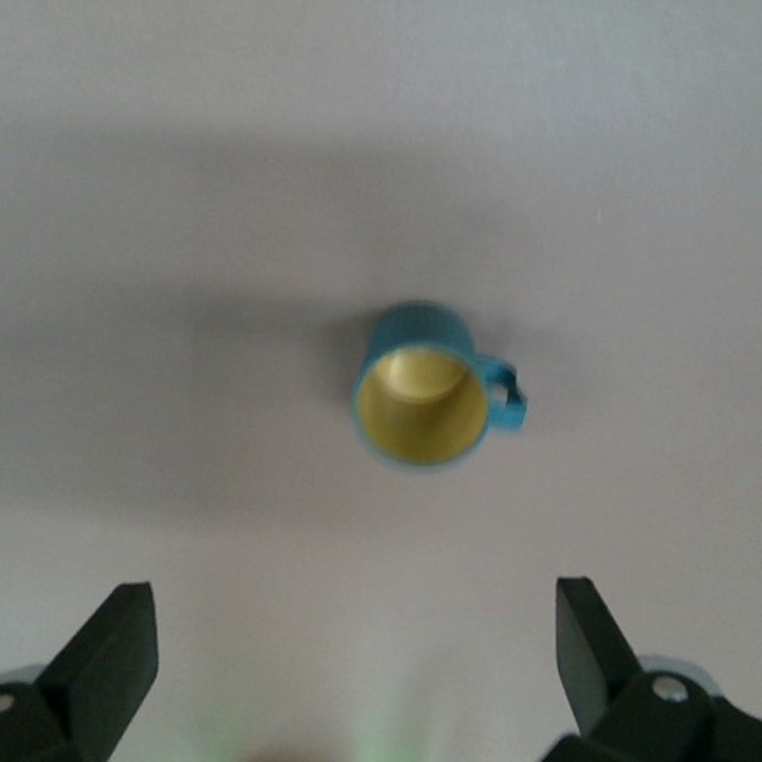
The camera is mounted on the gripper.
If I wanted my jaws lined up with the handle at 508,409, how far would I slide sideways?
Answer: Right by 80 mm.
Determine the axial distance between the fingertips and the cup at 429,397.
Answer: 324 mm.
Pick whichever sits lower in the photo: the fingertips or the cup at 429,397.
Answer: The fingertips.
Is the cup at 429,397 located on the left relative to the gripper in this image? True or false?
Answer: False.
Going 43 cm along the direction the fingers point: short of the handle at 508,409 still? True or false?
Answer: False.
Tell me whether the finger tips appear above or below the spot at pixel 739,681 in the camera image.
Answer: Above.
